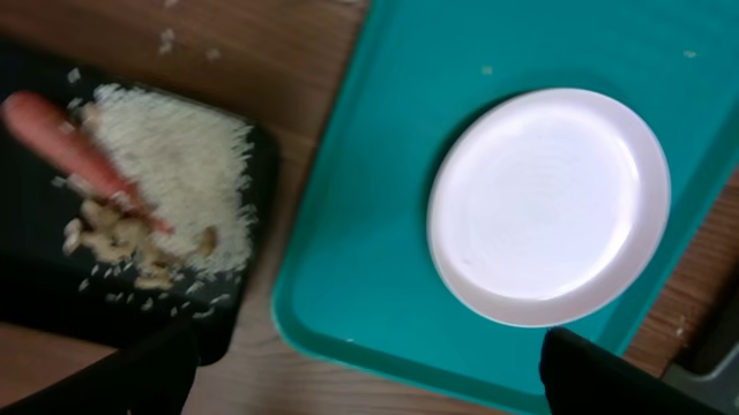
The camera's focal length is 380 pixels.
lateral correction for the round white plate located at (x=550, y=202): 14 cm right
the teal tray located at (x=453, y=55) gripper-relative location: 6 cm right; 5 cm up; 22 cm forward
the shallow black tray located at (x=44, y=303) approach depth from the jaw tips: 15 cm
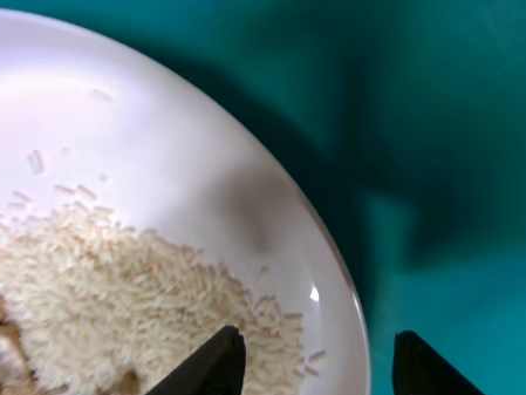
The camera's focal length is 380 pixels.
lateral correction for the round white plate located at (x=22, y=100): 9 cm left
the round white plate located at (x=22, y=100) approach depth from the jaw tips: 5 cm
